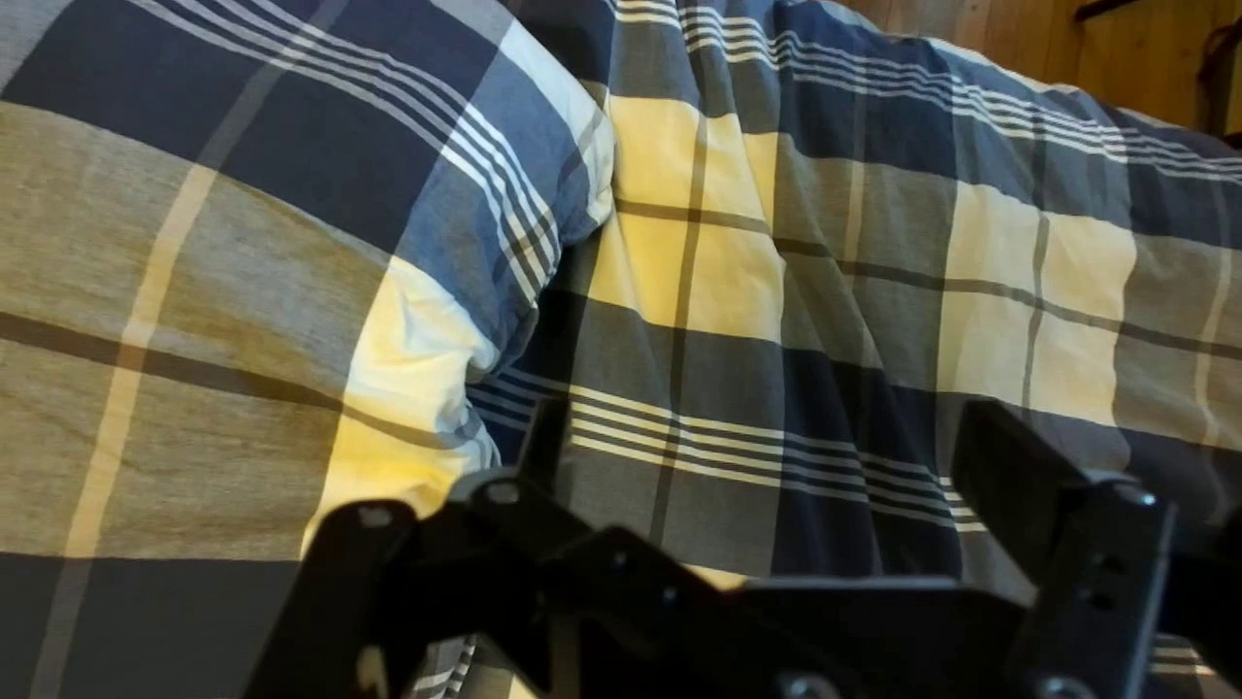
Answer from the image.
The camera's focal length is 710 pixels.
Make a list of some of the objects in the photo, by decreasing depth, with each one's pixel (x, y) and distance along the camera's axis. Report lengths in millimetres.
- plaid blanket: [830, 236]; 519 mm
- plaid blanket: [259, 259]; 267 mm

